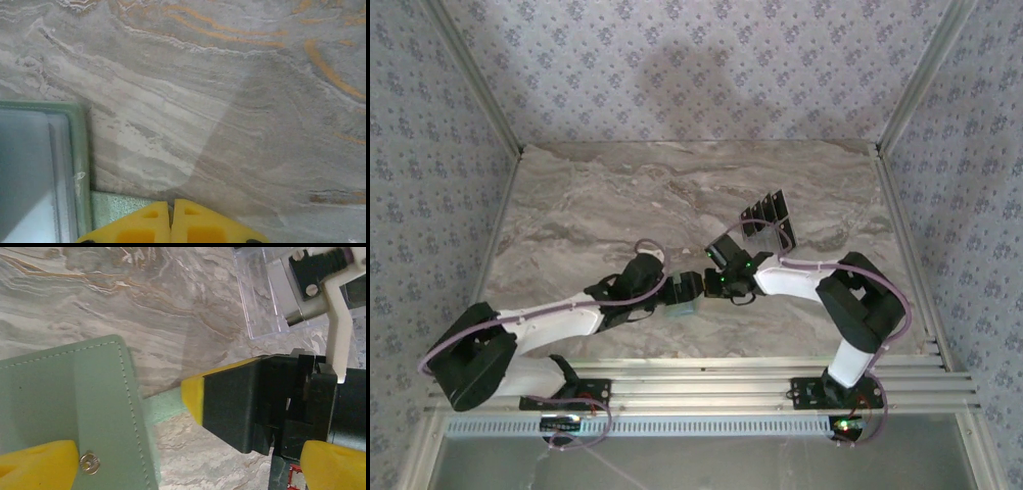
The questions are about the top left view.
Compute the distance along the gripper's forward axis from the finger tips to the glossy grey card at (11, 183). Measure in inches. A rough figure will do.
1 in forward.
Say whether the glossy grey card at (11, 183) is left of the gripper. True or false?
true
